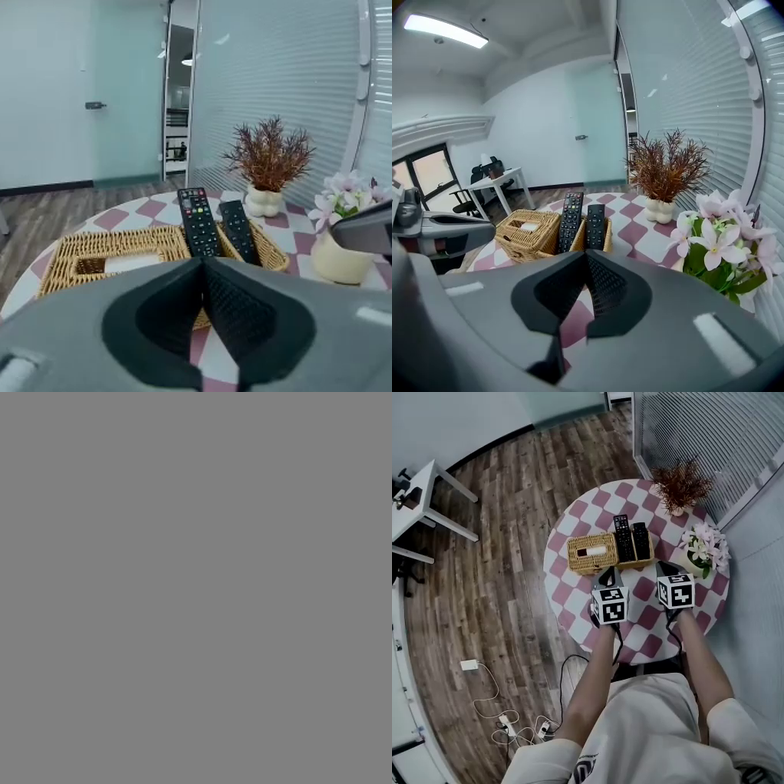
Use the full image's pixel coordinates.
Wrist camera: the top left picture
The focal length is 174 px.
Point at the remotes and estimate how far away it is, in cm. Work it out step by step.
Pixel: (196, 220)
Edges: (183, 227), (213, 219)
Size in the image = √((213 − 183)² + (227 − 219)²) = 31 px
Actual size ≈ 5.0 cm
Depth = focal length × actual size / size in the image = 174 × 5.0 / 31 = 28.1 cm
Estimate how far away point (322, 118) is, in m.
0.477
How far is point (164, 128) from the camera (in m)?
2.148
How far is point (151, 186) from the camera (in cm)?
223.0
